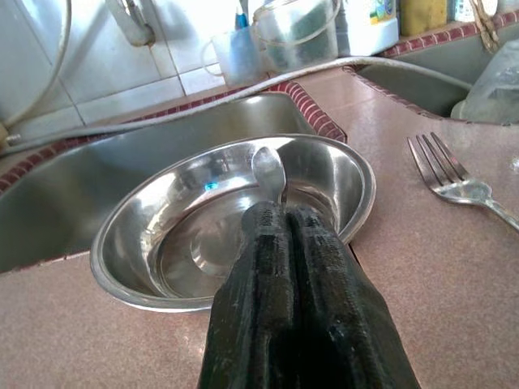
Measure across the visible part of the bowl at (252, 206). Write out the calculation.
Physical size ≈ 14.8 cm
Edge pixels: (97, 280), (360, 156)
Size in pixels = √((360 - 97)² + (280 - 156)²) = 291 px
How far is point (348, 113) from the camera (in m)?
0.31
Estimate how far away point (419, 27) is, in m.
0.51
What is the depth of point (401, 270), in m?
0.14
